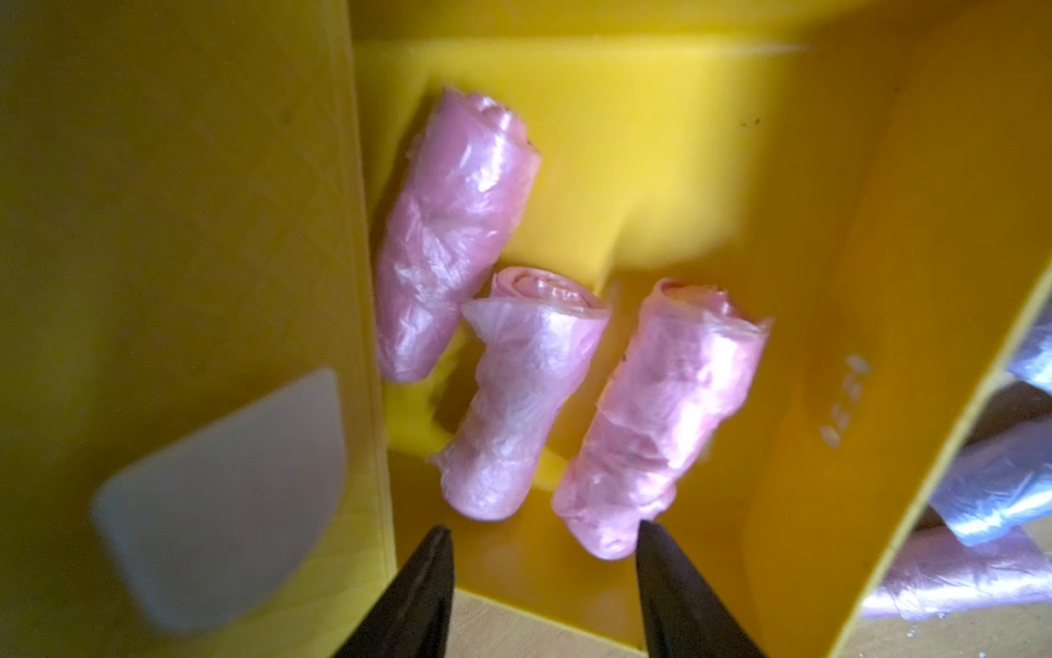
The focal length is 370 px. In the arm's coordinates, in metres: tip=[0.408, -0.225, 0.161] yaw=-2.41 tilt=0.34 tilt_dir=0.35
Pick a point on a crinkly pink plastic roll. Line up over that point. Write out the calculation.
Crinkly pink plastic roll: pixel (944, 577)
Going straight down, the gripper lands at: (587, 410)
Gap right in the image ~ 0.180 m
Gap up in the image ~ -0.099 m
Image right, in the arm's axes = (cos(yaw), sin(yaw)) = (cos(-2.41), sin(-2.41)) = (-0.744, -0.668)
Image up, in the arm's axes = (-sin(yaw), cos(yaw)) = (0.668, -0.744)
Move = gap right * image right + gap up * image up = 0.180 * (-0.744, -0.668) + (-0.099) * (0.668, -0.744) = (-0.200, -0.047) m
Goal = tip + move = (0.408, -0.225) + (-0.200, -0.047) = (0.208, -0.272) m
Distance to move = sqrt((-0.200)**2 + (-0.047)**2) = 0.205 m
Lined up to begin with (within 0.02 m)? 0.205 >= 0.02, so no
